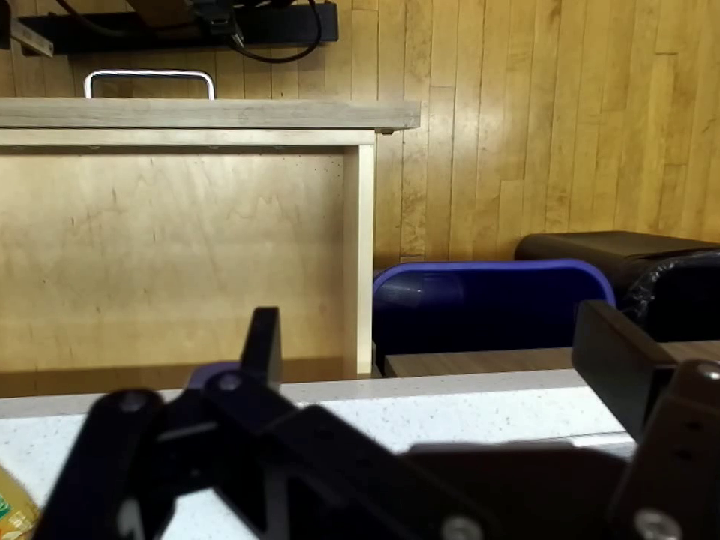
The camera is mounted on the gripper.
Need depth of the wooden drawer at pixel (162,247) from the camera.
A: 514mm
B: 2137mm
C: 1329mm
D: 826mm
A

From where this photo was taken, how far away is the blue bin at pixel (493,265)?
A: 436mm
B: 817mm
B

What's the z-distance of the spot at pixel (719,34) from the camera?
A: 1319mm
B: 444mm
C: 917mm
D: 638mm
A

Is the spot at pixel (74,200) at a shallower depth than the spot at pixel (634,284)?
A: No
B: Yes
B

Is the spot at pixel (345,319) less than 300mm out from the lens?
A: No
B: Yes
A

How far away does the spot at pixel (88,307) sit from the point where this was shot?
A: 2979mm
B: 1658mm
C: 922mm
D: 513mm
D

